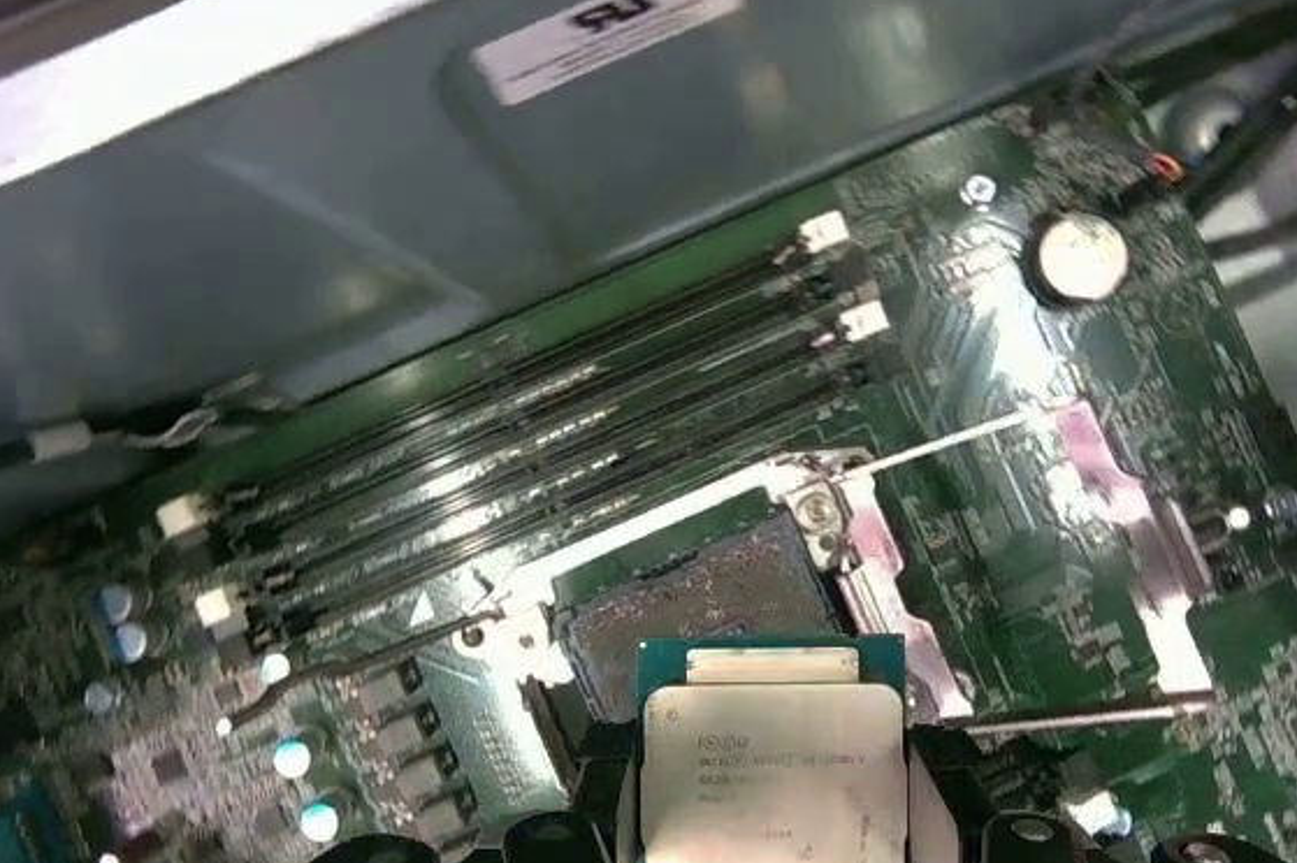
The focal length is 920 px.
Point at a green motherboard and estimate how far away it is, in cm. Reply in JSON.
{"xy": [1024, 513], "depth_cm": 21.2}
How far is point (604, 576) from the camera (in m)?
0.209
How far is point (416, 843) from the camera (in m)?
0.108
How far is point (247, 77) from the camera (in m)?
0.062
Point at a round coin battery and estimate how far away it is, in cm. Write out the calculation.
Position in the image: (1082, 256)
Endpoints: (1026, 259), (1128, 259)
Apparent size = 1128 - 1026 = 102 px
Actual size ~ 2.3 cm
Distance = focal length * actual size / apparent size = 920 * 2.3 / 102 = 20.7 cm
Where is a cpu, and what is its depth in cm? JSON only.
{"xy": [766, 792], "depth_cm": 14.9}
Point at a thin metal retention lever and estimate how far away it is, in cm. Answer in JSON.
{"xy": [919, 451], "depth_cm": 21.1}
